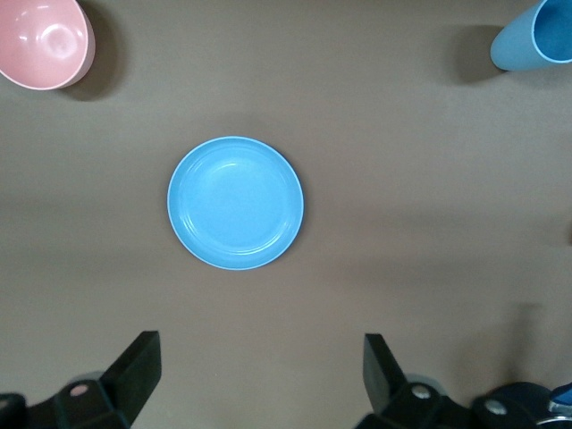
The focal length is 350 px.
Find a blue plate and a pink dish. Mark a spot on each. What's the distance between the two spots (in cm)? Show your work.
Blue plate: at (235, 198), depth ≈ 52.0 cm
Pink dish: at (46, 35), depth ≈ 47.0 cm
Gap across the image ≈ 33.6 cm
Depth gap = 52.0 - 47.0 = 5.0 cm
Straight-line distance = √(gap across the image² + depth gap²) = √(33.6² + 5.0²) = 34.0 cm
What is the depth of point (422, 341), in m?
0.574
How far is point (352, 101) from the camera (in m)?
0.493
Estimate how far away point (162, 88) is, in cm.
49.2
